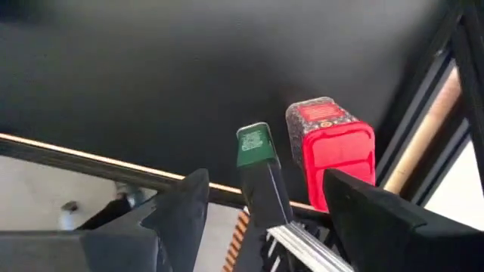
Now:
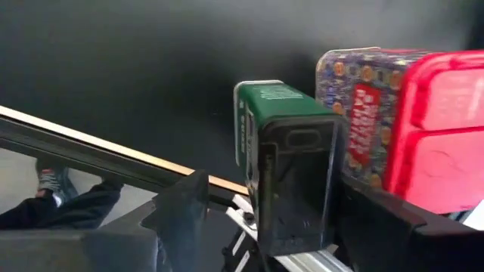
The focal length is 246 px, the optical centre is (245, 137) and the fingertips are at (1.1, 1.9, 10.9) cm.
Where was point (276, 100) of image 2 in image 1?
[246, 151]
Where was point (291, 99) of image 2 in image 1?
[254, 148]
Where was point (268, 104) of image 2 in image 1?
[242, 155]
